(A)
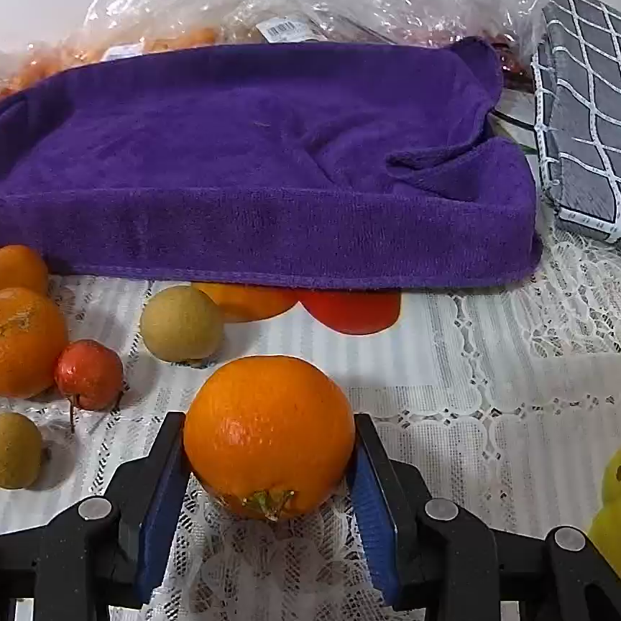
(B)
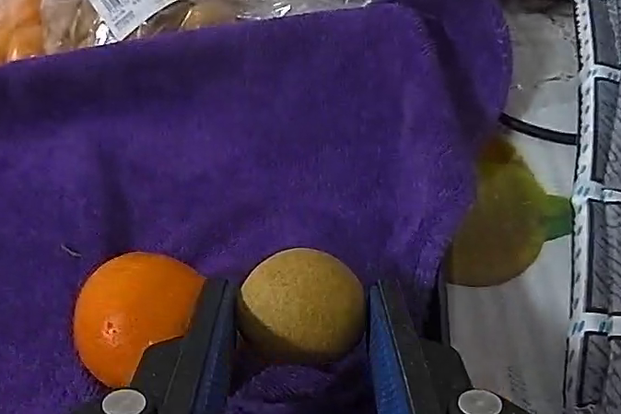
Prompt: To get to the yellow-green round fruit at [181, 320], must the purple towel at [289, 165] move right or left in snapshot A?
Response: Left

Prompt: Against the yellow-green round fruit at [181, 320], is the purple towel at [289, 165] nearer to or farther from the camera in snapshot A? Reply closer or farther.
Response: Farther

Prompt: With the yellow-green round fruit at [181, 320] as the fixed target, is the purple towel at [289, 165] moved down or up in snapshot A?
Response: Down

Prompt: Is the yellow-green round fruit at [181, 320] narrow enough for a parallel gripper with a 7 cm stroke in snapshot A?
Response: Yes

